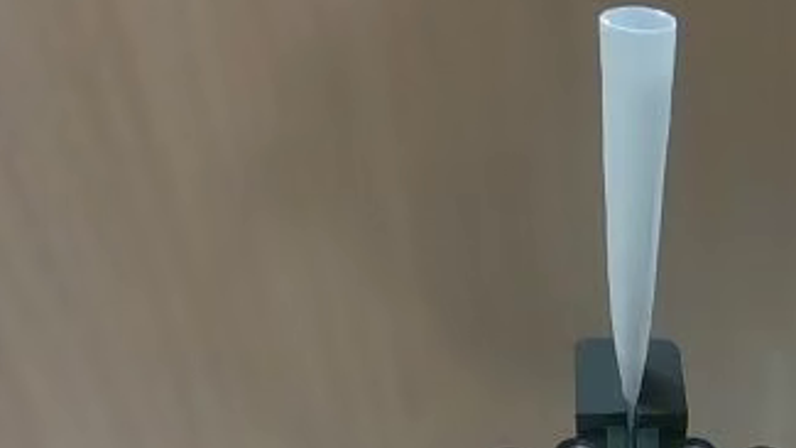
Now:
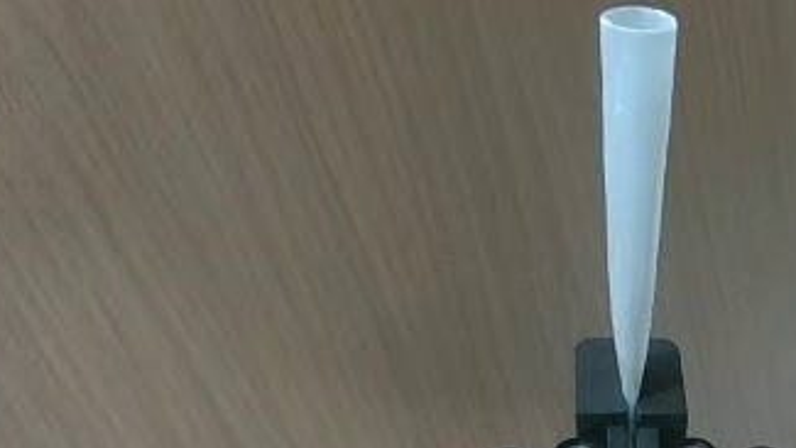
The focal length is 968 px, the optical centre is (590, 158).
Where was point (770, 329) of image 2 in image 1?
[772, 362]
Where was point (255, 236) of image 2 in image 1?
[425, 219]
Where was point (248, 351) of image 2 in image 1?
[404, 302]
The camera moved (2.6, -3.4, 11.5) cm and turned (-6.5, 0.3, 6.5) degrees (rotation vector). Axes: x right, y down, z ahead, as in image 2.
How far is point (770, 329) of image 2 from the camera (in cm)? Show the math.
Same point in image 1: (772, 362)
Lens distortion: small
Without the rotation = (772, 362) rotated by (6.5, -0.3, -6.5) degrees = (779, 228)
Disparity in y = 228 − 329 = -101 px
Pixels from centre = 228 − 158 = 70 px
Depth = (focal length × move down − pixels from centre × move ahead) / disparity = (968 × (-3.4) − 70 × 11.5) / (-101) = (-3291.2 − 805) / (-101) = -4096.2 / (-101) = 40.6 cm
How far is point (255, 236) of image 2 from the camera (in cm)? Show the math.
Same point in image 1: (425, 219)
Lens distortion: small
Without the rotation = (425, 219) rotated by (6.5, -0.3, -6.5) degrees = (422, 128)
Disparity in x = 422 − 255 = 167 px
Pixels from centre = 422 − 590 = -168 px
Depth = (focal length × move right − pixels from centre × move ahead) / disparity = (968 × 2.6 − (-168) × 11.5) / 167 = (2516.8 − (-1932)) / 167 = 4448.8 / 167 = 26.6 cm
